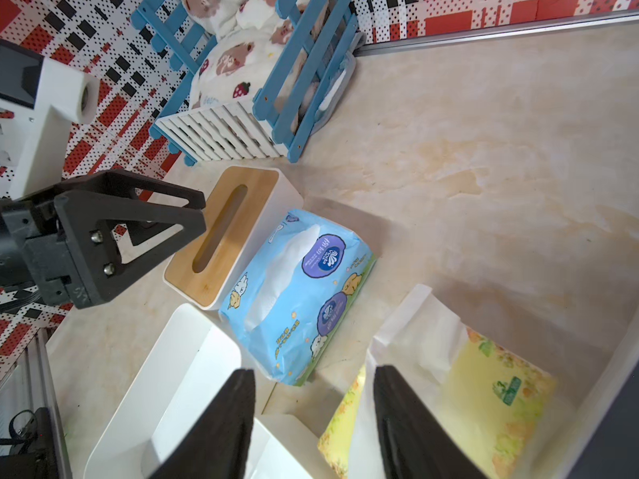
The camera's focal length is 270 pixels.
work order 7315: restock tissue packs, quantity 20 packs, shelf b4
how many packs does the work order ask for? 20 packs
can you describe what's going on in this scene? a robot's gripper is over a beige surface with a blue pack of tissues, a yellow pack with white tissue sticking out, and a white box with a slotted wooden top. there's also an open white container, and a blue and white slatted crate holding something soft with a printed pattern. another dark gripper reaches in from the left, and red, black and white patterned material shows in the background.
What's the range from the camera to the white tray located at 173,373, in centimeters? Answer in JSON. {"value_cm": 31.8}
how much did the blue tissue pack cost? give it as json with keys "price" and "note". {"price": null, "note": "can't tell the price from the photo"}
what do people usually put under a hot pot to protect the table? a trivet
